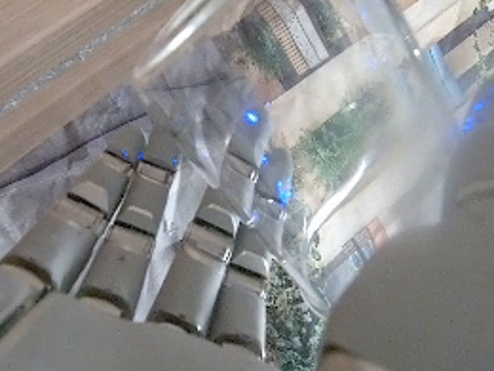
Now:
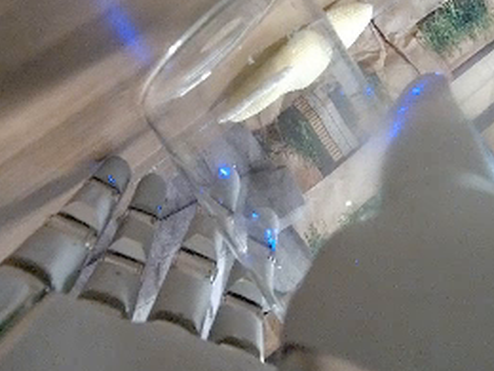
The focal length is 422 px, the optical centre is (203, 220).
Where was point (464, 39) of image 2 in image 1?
out of view
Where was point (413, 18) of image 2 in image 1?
out of view
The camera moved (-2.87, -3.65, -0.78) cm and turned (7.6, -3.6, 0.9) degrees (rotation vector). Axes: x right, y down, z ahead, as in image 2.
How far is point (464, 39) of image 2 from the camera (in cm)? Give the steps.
Match in image 1: out of view, so can't triangulate
Depth ~ 86.4 cm
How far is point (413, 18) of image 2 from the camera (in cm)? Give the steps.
Match in image 1: out of view, so can't triangulate
Depth ~ 82.3 cm
